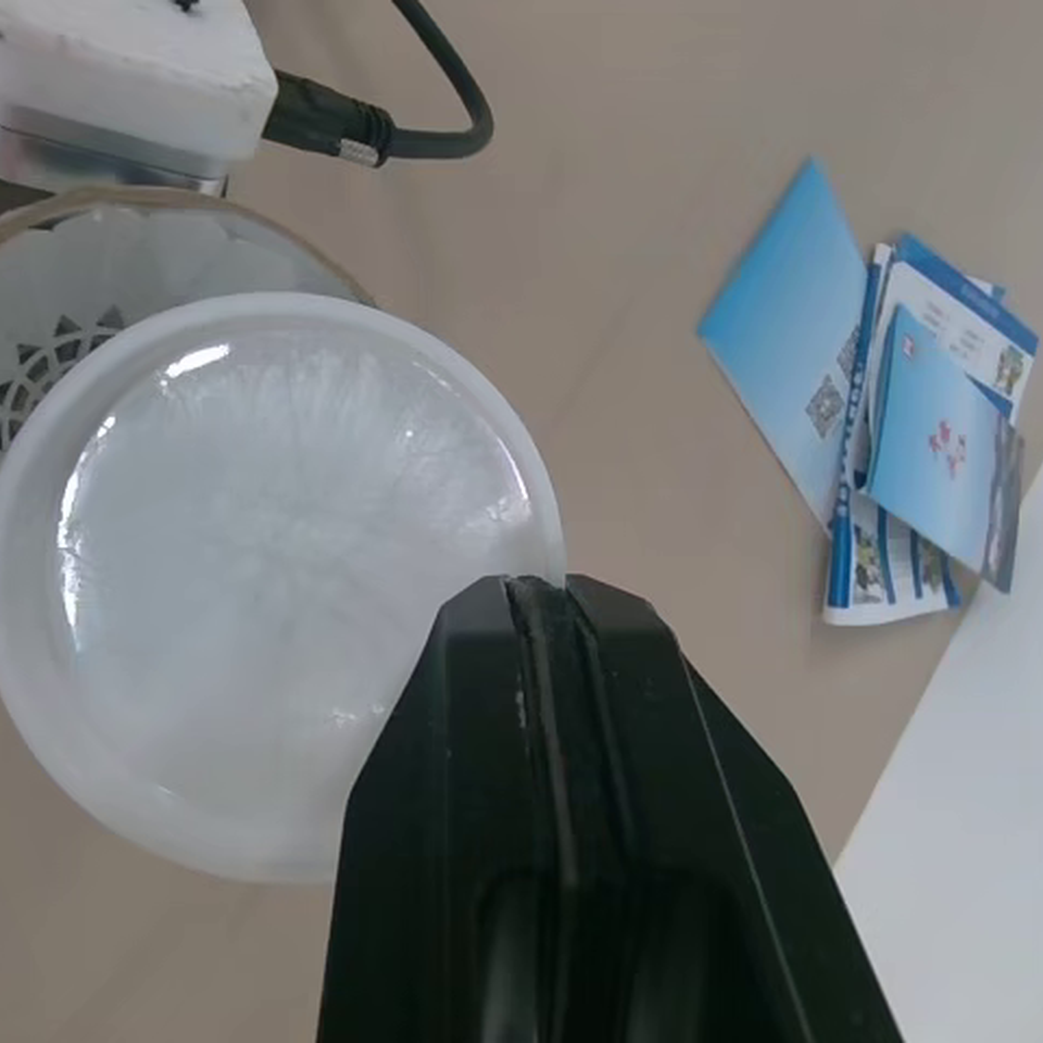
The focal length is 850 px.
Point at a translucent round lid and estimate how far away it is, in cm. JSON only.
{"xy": [257, 574], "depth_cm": 11.0}
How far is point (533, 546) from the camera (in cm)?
11.2
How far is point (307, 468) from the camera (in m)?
0.109
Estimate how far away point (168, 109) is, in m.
0.136
